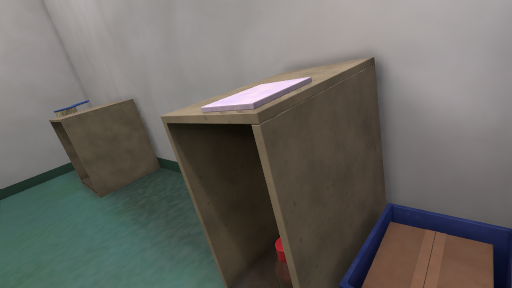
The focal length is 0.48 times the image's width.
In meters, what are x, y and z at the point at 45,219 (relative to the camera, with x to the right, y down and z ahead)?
(-1.517, 0.544, 1.808)

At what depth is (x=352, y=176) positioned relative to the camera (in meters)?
0.67

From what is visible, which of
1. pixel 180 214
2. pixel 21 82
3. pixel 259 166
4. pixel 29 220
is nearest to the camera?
pixel 259 166

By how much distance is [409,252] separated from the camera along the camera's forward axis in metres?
0.64

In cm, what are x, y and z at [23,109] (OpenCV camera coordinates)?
(-240.8, -35.7, 259.9)

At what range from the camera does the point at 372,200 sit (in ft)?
2.58

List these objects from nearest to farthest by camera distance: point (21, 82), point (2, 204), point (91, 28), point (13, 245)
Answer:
point (13, 245) < point (91, 28) < point (2, 204) < point (21, 82)

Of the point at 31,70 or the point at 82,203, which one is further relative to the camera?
the point at 31,70

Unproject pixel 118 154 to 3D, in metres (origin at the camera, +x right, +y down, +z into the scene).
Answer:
(-1.099, 0.084, 2.004)

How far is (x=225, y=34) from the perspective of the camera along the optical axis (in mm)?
1095

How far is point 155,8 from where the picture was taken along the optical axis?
1365mm

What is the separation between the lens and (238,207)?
82.4 centimetres

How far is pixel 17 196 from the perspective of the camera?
2.50 metres

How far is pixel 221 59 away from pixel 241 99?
0.77 m

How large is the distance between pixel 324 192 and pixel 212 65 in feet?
2.99

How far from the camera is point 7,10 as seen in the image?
247.2cm

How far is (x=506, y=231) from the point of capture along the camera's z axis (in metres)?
0.60

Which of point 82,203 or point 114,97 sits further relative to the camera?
point 114,97

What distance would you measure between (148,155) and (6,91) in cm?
170.9

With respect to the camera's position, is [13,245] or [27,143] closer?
[13,245]

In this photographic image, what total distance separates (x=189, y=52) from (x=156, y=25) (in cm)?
30.7

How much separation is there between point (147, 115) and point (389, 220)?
185.1 cm

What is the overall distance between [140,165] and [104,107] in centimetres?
53.9
